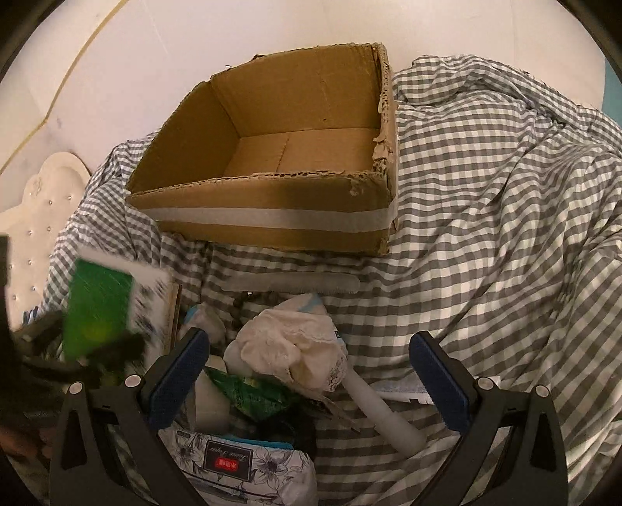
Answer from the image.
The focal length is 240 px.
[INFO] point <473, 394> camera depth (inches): 2
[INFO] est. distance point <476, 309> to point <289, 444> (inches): 7
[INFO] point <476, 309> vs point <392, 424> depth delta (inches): 1
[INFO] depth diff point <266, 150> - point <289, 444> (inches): 9
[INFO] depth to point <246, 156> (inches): 14
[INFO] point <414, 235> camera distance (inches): 9
